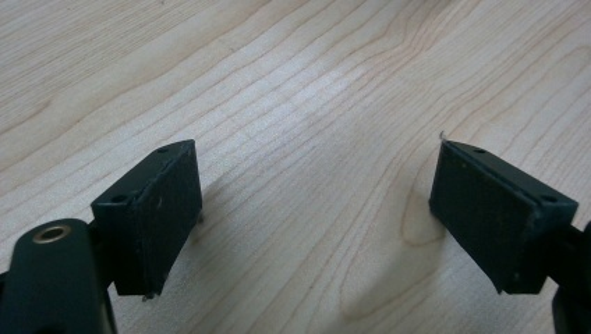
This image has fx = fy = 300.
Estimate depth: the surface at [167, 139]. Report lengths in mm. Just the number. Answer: 113
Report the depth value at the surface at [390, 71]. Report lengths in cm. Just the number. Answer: 12.6
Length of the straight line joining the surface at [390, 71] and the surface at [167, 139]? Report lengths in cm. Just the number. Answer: 9.3
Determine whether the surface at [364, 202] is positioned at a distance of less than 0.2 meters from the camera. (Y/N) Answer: Y
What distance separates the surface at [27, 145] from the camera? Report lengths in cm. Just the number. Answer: 11.1
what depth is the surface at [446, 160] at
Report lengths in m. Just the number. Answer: 0.086
